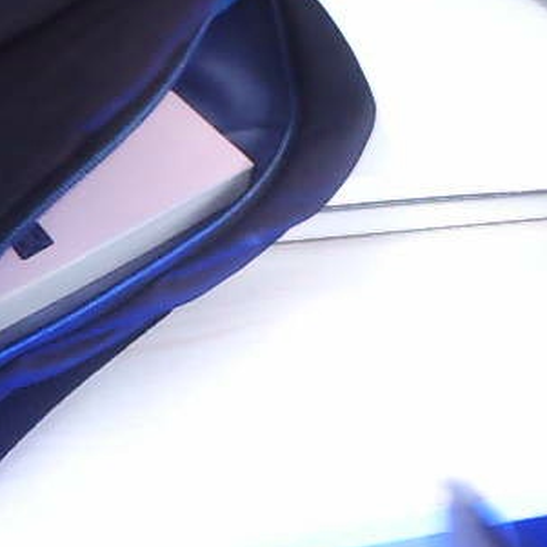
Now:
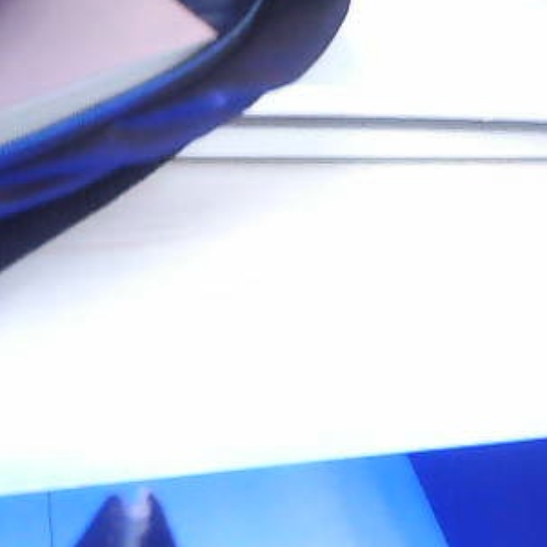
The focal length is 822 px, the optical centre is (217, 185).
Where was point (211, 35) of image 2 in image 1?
[246, 168]
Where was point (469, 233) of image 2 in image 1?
[506, 305]
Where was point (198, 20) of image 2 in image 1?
[235, 151]
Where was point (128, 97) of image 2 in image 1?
[172, 252]
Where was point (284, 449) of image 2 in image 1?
[332, 542]
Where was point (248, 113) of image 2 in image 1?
hidden
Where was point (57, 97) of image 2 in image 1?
[111, 247]
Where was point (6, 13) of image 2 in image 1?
hidden
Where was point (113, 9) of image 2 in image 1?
[157, 147]
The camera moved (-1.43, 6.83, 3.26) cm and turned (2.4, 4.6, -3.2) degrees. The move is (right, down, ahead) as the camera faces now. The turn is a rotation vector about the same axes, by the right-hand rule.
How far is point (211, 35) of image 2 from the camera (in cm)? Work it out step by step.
Same point in image 1: (246, 168)
Lens distortion: small
With the camera's turn undone = (246, 168) rotated by (-2.4, -4.6, 3.2) degrees = (180, 202)
Shift in y = 202 − 35 = 167 px
Pixels from centre = 202 − 185 = 17 px
Depth = (focal length × move down − pixels from centre × move ahead) ÷ shift = (822 × 6.83 − 17 × 3.26) ÷ 167 = (5614.26 − 55.42) ÷ 167 = 5558.84 ÷ 167 = 33.3 cm
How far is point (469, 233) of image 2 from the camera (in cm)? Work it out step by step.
Same point in image 1: (506, 305)
Lens distortion: small
With the camera's turn undone = (506, 305) rotated by (-2.4, -4.6, 3.2) degrees = (428, 351)
Shift in y = 351 − 233 = 118 px
Pixels from centre = 351 − 185 = 166 px
Depth = (focal length × move down − pixels from centre × move ahead) ÷ shift = (822 × 6.83 − 166 × 3.26) ÷ 118 = (5614.26 − 541.16) ÷ 118 = 5073.1 ÷ 118 = 43.0 cm
